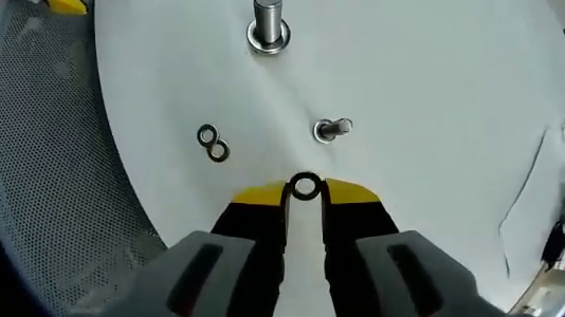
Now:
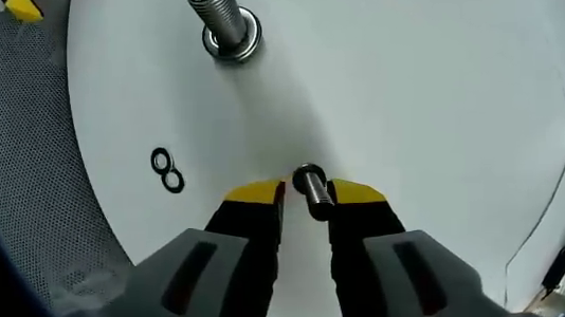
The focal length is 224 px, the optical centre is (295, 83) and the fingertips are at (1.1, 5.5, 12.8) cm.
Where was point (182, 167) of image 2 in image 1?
[227, 139]
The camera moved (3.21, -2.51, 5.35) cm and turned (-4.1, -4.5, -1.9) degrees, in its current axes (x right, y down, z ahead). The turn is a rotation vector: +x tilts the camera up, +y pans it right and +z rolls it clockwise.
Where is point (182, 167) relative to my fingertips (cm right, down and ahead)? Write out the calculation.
Same point in image 1: (227, 139)
Lens distortion: too large to triangulate
Estimated depth ~ 12.9 cm
Right of the camera ~ -7.6 cm
Down from the camera ~ 5.7 cm
From the fingertips = (right, down, depth) - fingertips = (-7.6, 5.7, 12.9) - (1.1, 5.5, 12.8) = (-8.7, 0.2, 0.1) cm
Between the fingers? no
